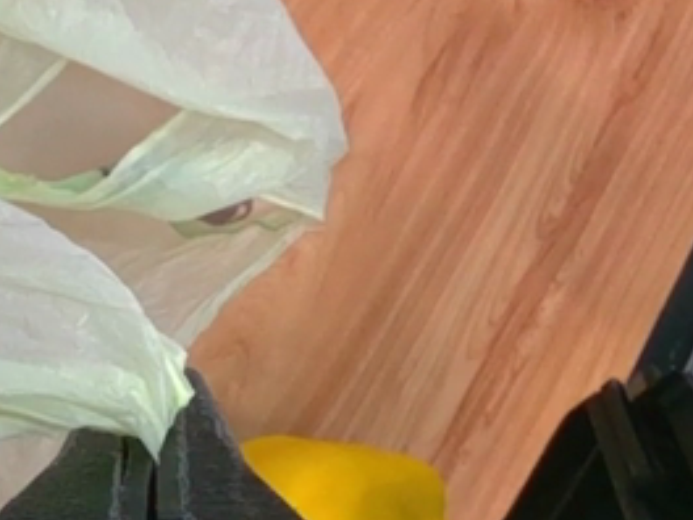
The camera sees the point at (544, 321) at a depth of 21.8 in.
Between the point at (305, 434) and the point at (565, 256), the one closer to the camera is the point at (305, 434).
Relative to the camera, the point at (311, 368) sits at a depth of 19.1 in.
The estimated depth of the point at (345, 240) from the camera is 20.0 in.
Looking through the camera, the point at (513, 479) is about 20.6 in away.
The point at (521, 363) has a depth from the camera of 21.3 in.
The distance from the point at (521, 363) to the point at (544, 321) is 1.0 in.
